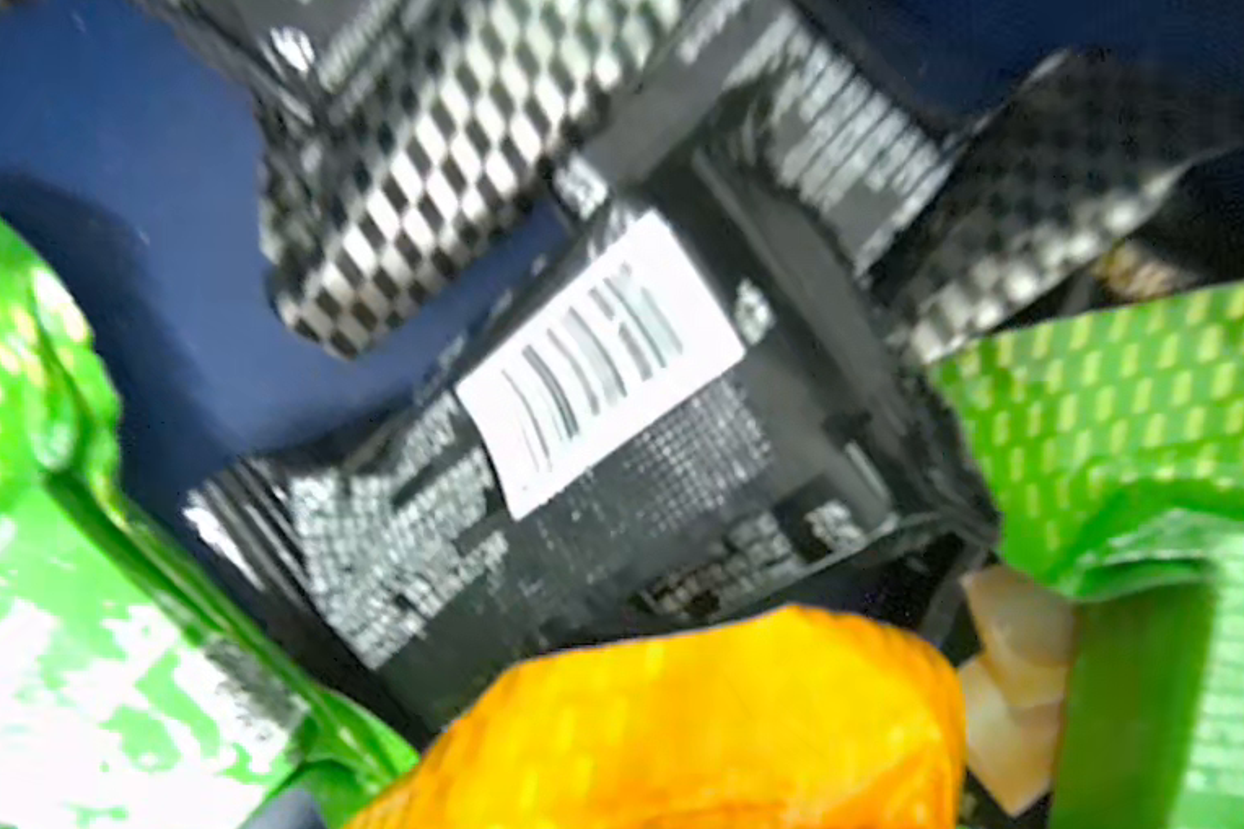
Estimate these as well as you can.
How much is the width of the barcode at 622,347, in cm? 1.4 cm
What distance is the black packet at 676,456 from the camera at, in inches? 4.0 in
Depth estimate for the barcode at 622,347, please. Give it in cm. 10.0 cm
